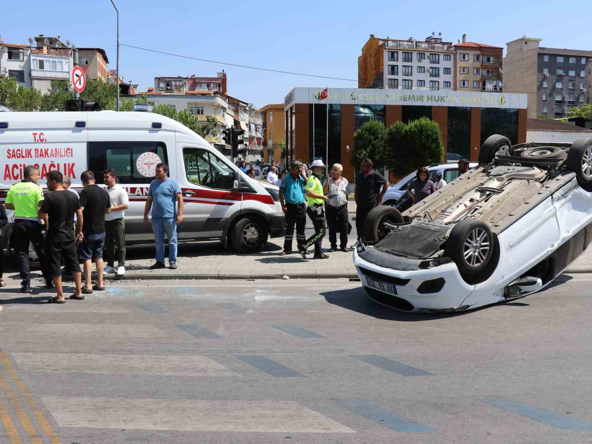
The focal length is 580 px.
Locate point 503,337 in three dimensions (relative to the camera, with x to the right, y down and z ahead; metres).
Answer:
(2.17, 1.20, 6.10)

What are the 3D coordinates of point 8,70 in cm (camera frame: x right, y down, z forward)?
(-3934, -2069, 7869)

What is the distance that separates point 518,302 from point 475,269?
1.36 m

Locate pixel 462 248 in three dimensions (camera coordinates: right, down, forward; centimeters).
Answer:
(184, 29, 647)

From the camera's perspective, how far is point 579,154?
300 inches

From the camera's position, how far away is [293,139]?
61.3m

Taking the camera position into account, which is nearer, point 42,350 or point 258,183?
point 42,350

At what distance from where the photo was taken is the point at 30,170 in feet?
27.5

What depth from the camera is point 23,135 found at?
10507 millimetres

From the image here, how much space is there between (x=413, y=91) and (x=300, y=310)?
56.8m

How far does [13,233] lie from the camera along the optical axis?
8.54m

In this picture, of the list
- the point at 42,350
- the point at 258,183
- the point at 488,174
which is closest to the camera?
the point at 42,350

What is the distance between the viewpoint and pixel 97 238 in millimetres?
8477

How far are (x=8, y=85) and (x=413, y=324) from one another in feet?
198

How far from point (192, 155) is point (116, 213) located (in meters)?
2.42

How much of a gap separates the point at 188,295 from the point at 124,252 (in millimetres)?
1778

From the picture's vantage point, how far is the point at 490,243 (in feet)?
21.9

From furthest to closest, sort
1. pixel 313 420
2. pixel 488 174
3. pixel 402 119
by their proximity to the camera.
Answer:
pixel 402 119 > pixel 488 174 > pixel 313 420

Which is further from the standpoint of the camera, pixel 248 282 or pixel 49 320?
pixel 248 282

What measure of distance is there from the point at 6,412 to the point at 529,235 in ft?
19.3

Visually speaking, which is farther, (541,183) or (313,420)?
(541,183)

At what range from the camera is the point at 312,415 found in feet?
13.6

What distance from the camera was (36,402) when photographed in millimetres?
4340
